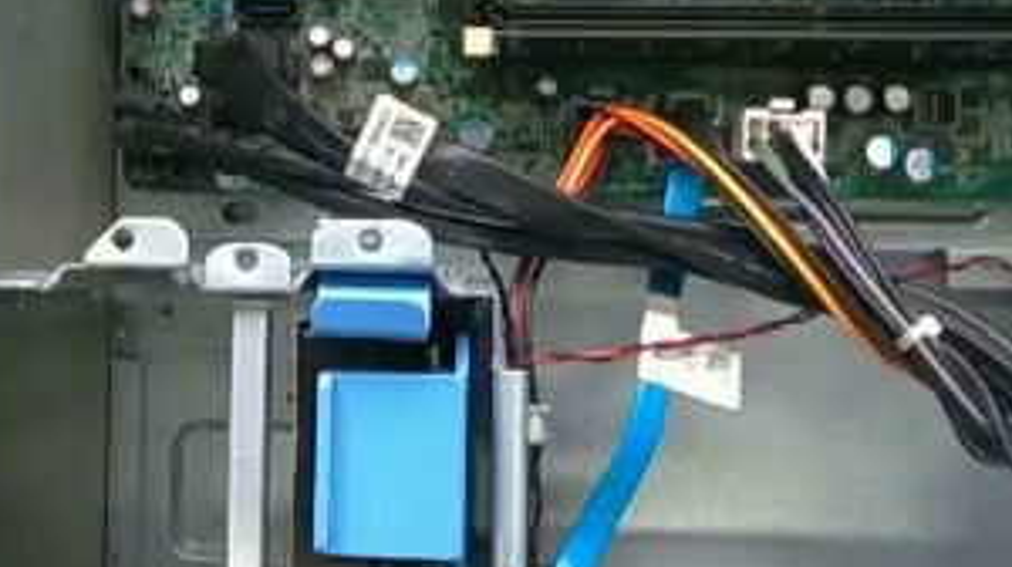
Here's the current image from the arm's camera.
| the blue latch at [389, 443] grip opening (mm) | 21 |
